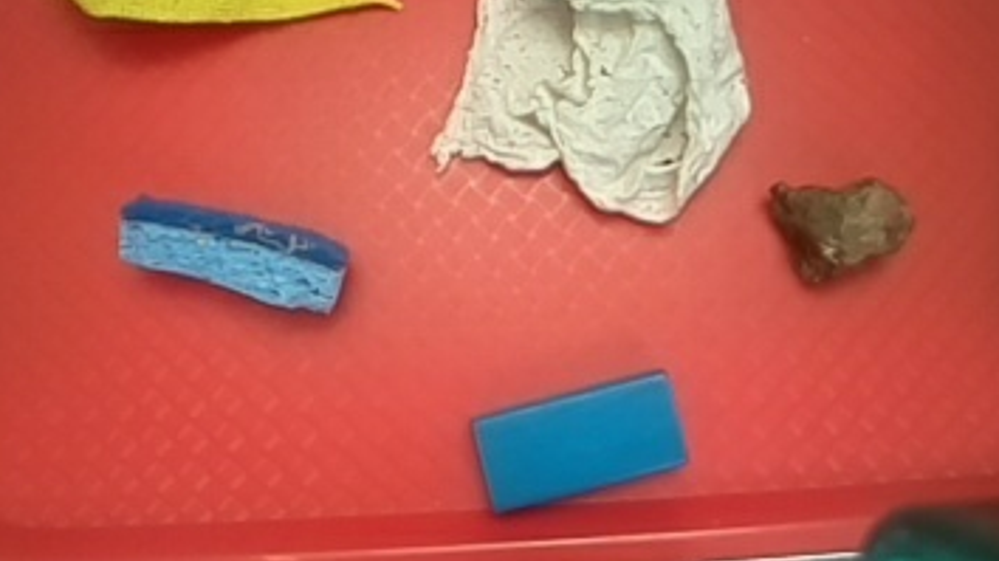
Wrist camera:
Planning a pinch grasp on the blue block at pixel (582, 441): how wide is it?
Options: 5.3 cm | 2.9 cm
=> 2.9 cm
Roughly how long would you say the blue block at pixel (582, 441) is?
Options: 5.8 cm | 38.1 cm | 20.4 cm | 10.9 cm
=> 5.8 cm
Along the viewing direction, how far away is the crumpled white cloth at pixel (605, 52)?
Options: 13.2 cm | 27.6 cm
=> 27.6 cm
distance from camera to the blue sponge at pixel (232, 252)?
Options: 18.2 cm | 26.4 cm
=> 26.4 cm
